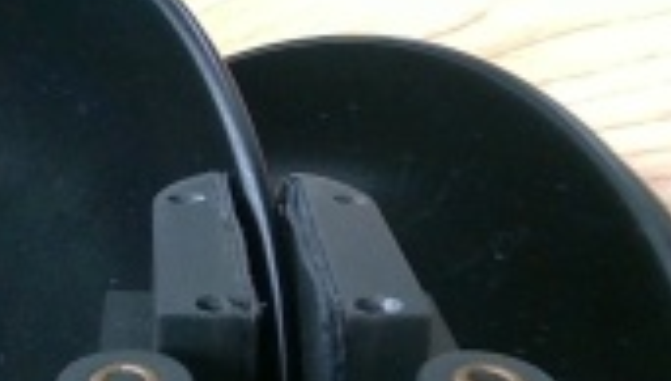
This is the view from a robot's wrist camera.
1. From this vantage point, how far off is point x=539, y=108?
14.3 cm.
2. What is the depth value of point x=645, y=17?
That's 19.4 cm.
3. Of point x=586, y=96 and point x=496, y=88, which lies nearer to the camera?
I'd say point x=496, y=88.
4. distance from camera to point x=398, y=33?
The depth is 23.8 cm.
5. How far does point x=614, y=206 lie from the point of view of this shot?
It's roughly 12.8 cm from the lens.
